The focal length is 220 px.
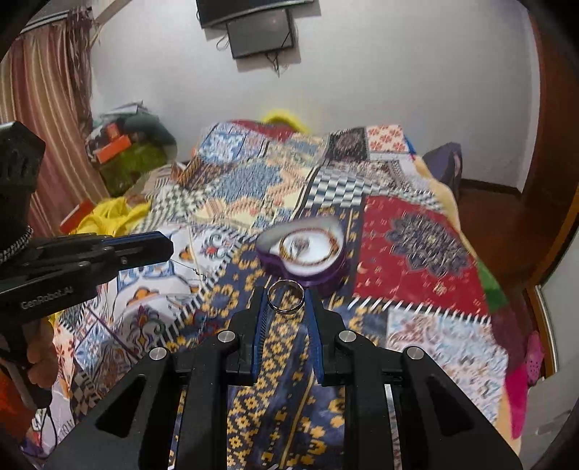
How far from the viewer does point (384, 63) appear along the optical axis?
3.001 feet

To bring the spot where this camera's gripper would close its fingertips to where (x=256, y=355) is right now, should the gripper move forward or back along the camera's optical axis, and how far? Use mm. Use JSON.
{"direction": "back", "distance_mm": 58}

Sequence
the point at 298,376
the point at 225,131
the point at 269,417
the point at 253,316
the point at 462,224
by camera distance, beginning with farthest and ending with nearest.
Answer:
the point at 462,224 → the point at 225,131 → the point at 298,376 → the point at 269,417 → the point at 253,316

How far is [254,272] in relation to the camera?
252mm

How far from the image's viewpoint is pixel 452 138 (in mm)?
1081

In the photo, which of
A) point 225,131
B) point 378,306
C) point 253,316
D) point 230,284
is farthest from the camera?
point 225,131

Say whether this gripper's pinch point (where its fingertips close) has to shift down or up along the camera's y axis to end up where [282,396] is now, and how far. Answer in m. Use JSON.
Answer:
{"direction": "down", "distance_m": 0.079}

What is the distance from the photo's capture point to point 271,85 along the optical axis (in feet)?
3.895

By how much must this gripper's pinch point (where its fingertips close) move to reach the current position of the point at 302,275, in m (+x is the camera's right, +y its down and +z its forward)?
(0.017, -0.005, 0.061)

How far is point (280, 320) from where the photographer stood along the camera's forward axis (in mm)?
193

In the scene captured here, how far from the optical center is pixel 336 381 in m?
0.065

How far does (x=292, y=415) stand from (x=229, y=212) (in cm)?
28.6

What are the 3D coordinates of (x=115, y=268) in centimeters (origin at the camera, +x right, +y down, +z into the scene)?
(-9.5, 1.7, 10.2)

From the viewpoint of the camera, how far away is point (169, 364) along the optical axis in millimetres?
60

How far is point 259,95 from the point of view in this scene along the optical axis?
1.248m

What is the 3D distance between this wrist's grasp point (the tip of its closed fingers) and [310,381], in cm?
7.3

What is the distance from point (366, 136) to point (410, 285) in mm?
615

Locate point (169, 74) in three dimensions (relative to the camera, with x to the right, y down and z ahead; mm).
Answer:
(-837, -1234, 1176)

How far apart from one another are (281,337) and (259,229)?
6.78 inches

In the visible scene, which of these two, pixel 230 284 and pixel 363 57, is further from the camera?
pixel 363 57

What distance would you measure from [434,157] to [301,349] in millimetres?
1433

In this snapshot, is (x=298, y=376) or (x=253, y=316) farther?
(x=298, y=376)

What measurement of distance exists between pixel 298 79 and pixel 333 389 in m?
1.484

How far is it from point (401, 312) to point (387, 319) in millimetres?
15

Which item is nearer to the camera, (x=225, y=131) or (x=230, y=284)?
(x=230, y=284)

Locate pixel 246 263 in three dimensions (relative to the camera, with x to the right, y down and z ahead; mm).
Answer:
(-42, 30, 265)

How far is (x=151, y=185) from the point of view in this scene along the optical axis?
3.365 feet
